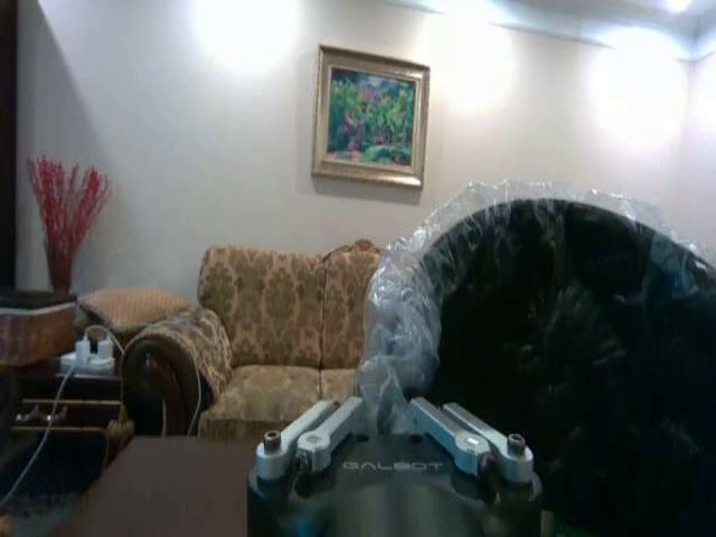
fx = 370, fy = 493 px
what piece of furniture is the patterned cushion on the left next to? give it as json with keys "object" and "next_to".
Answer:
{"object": "cushion", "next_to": "sofa"}
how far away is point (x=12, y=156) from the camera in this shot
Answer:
2.19 m.
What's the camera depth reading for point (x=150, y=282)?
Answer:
2.37 m.
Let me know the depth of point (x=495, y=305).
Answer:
0.26 m.
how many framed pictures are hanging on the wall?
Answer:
there is one framed picture on the wall.
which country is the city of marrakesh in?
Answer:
marrakesh is in morocco.
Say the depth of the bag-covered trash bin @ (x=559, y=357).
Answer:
0.26 m.
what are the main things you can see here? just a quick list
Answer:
sofa, painting, red branches in a vase, cushion, power strip, plastic-lined black bin, gripper
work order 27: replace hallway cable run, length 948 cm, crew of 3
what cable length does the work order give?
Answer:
948 cm
